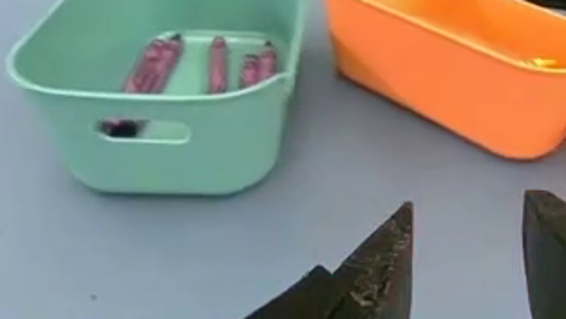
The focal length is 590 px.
Question: Along the camera's optical axis, how much farther is the point at (11, 2) than the point at (196, 131)?
A) 7.0 inches B) 4.0 inches
Answer: A

Question: Estimate the distance from the camera to the point at (152, 294).
A) 5.2 inches B) 9.0 inches
Answer: B

Question: How much distance separates the camera from the point at (94, 11)?
A) 2.8 inches B) 11.9 inches C) 5.7 inches D) 24.5 inches
Answer: B

Question: Measure the point at (94, 11) to the point at (152, 294), straight line.
A) 5.8 inches B) 12.0 inches
Answer: A

Question: Checking: how far is the point at (369, 116) from my camera right now?
A) 11.9 inches B) 25.2 inches
Answer: A

Question: What is the depth value of the point at (76, 62)?
A) 11.2 inches B) 5.4 inches
Answer: A

Question: Please report the distance between the lens and the point at (319, 80).
A) 7.9 inches B) 4.9 inches C) 12.9 inches
Answer: C

